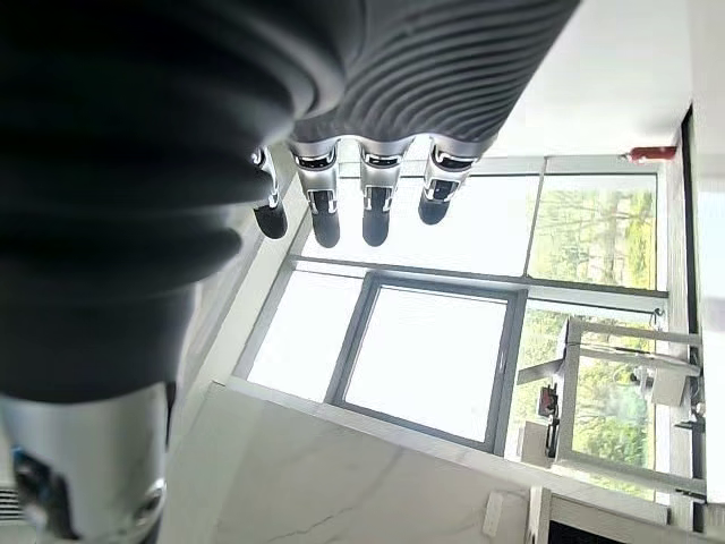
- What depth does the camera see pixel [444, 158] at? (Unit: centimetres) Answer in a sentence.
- Pixel [444, 158] lies at roughly 12.0cm from the camera.
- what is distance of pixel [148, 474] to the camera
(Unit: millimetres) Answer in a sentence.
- Pixel [148, 474] appears at a camera distance of 68mm.
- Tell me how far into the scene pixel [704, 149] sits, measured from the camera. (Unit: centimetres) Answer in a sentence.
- From the lens, pixel [704, 149] is about 36.9cm away.
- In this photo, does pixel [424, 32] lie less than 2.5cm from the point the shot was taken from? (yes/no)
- no
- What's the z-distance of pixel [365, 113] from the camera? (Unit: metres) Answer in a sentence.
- Measured from the camera, pixel [365, 113] is 0.083m away.
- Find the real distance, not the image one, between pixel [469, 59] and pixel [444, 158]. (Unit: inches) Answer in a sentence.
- The direct distance between pixel [469, 59] and pixel [444, 158] works out to 2.1in.
